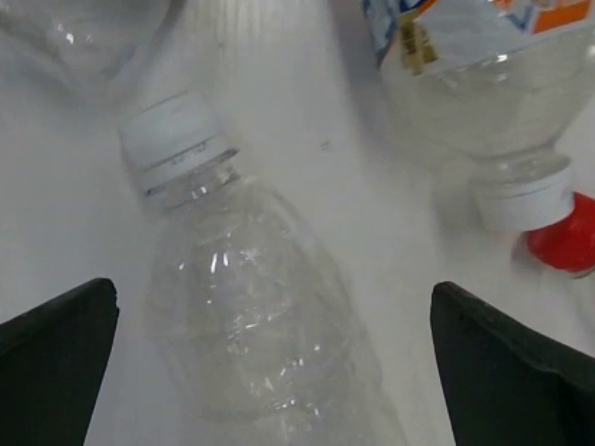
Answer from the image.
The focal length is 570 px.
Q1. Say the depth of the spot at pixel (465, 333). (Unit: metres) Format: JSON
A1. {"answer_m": 0.119}

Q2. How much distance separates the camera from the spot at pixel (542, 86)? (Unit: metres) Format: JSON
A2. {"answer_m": 0.156}

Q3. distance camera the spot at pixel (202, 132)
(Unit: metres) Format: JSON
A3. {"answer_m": 0.173}

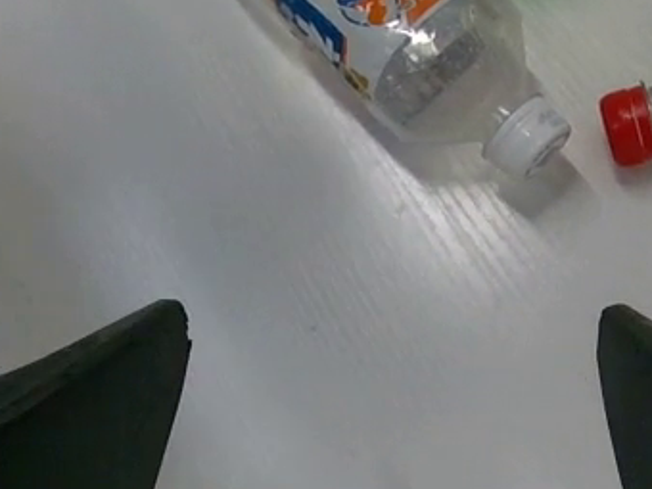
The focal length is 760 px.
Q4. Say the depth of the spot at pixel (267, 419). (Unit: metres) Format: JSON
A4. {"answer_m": 0.320}

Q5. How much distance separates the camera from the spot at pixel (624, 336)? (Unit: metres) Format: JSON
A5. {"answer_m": 0.125}

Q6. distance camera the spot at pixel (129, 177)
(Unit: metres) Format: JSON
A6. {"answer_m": 0.360}

